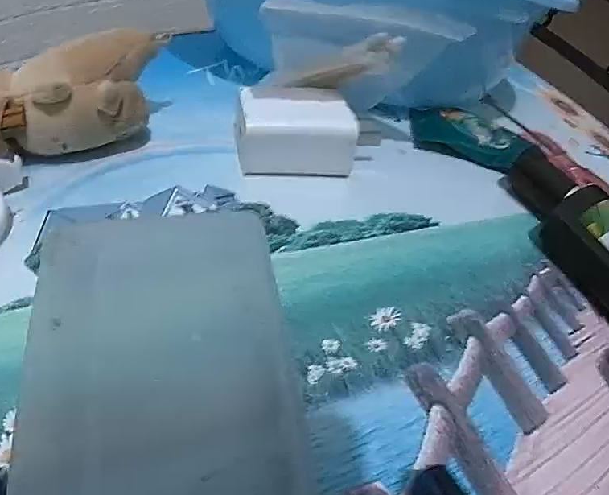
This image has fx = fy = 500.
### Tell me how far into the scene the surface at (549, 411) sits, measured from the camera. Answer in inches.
Roughly 5.5 in.

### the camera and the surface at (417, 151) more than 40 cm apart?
no

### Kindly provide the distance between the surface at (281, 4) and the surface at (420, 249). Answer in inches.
4.1 in or so.

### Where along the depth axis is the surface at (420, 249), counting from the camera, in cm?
I'd estimate 18.3 cm.

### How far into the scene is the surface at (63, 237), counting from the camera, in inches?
Estimated at 4.9 in.

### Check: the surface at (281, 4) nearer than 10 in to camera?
yes

